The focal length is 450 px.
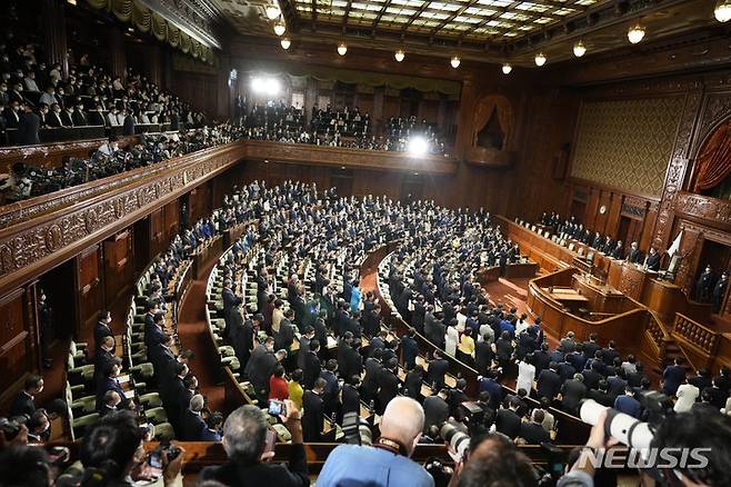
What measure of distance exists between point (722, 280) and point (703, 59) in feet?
17.9

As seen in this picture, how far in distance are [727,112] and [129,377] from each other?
13994 millimetres

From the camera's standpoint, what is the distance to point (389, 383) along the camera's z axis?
565 cm

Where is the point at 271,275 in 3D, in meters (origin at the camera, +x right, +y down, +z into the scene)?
(-2.15, 0.73, 10.42)

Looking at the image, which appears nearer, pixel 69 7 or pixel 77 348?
pixel 77 348

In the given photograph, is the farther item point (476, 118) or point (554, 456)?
point (476, 118)

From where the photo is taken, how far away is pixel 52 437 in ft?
15.3

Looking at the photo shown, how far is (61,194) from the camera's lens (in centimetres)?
538

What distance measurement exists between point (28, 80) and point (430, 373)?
773 centimetres

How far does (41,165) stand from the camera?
6.52 metres

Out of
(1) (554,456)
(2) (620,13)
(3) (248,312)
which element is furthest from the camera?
(2) (620,13)

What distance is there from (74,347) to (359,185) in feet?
49.5

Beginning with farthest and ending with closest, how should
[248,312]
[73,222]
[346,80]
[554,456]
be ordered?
[346,80], [248,312], [73,222], [554,456]

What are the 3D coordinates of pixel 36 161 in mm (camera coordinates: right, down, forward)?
(-4681, -1160, 6461)

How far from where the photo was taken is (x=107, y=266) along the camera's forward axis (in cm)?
866

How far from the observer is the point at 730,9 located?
18.7 ft

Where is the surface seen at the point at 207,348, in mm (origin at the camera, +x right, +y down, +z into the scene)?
(-2484, 1647, 7133)

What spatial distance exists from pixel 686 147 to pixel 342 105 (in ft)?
43.7

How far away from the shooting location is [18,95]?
6.61m

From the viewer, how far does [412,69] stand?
62.2 feet

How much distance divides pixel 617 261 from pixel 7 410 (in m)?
13.1

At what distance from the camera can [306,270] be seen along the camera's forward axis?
10.9 meters

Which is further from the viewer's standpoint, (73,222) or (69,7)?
(69,7)
